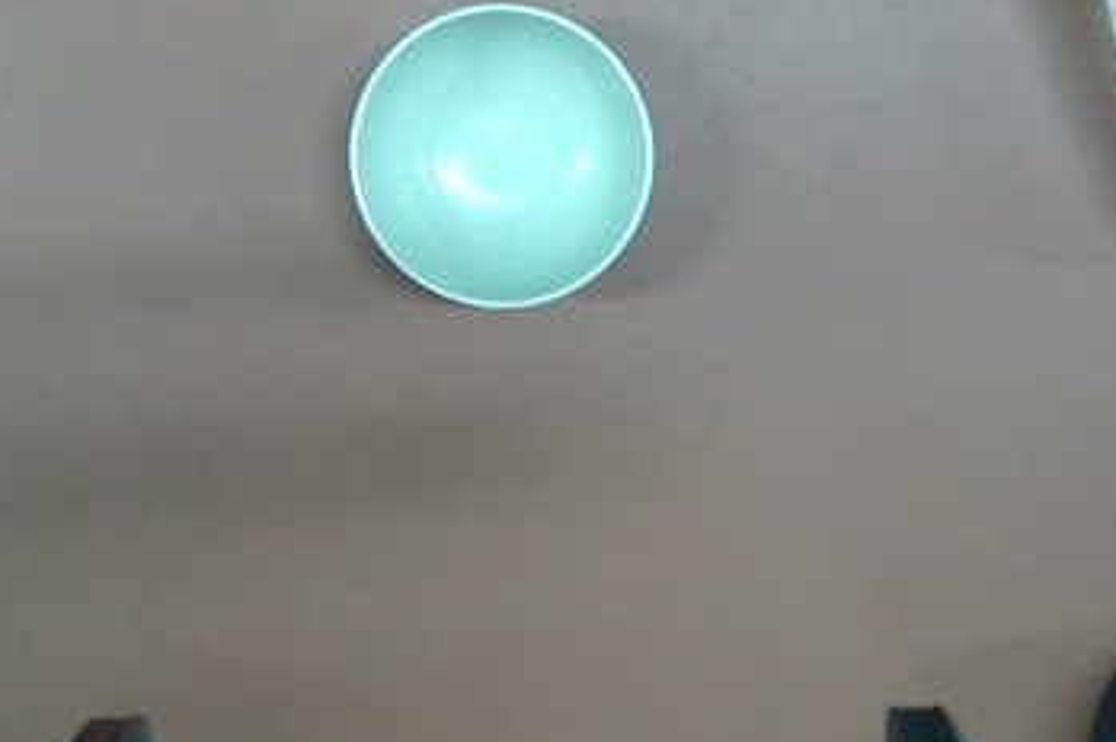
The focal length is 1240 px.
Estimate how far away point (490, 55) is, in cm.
58.2
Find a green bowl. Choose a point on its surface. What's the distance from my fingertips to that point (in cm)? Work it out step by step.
Where the fingertips would meet: at (527, 727), depth ≈ 16.4 cm
Green bowl: at (506, 158), depth ≈ 59.9 cm
Forward = object depth - fingertip depth = 59.9 - 16.4 = 43.5 cm
Right of the fingertips ≈ -3.9 cm
Down from the fingertips ≈ -11.7 cm
Distance = sqrt(forward^2 + right^2 + down^2) = sqrt(43.5^2 + (-3.9)^2 + (-11.7)^2) = 45.2 cm
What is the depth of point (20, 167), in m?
0.604
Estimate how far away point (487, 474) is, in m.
0.631
